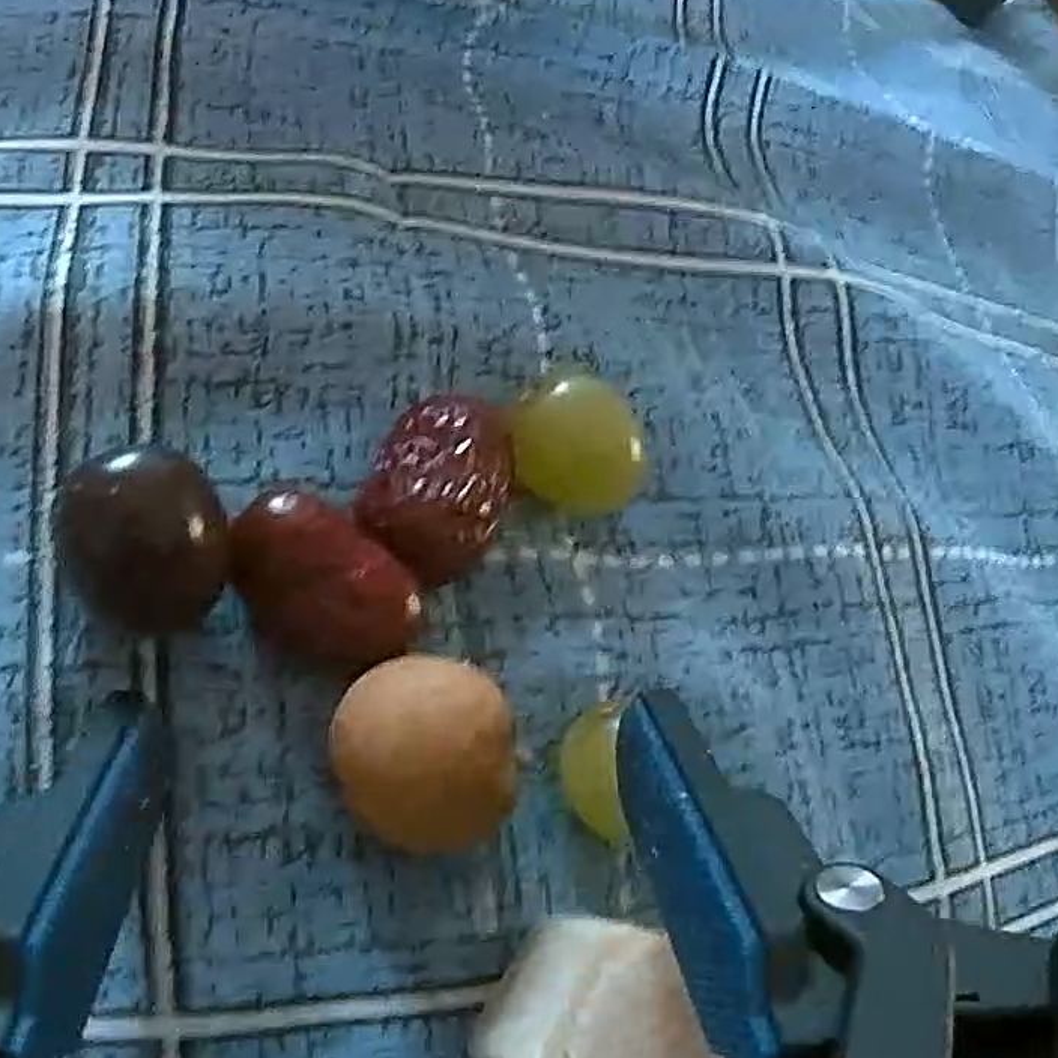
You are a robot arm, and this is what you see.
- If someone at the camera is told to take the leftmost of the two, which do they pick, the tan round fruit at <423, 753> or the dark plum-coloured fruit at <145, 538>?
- the dark plum-coloured fruit
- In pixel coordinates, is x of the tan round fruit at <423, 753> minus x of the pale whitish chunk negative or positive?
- negative
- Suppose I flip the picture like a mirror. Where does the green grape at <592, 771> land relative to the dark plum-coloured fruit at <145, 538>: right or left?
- left
